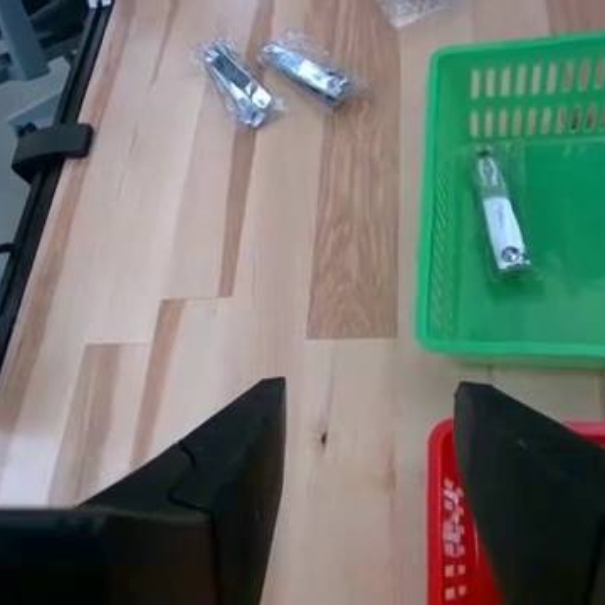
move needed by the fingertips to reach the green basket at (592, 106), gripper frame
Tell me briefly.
12.5 cm right, 5.4 cm up and 18.9 cm forward, gripper frame.
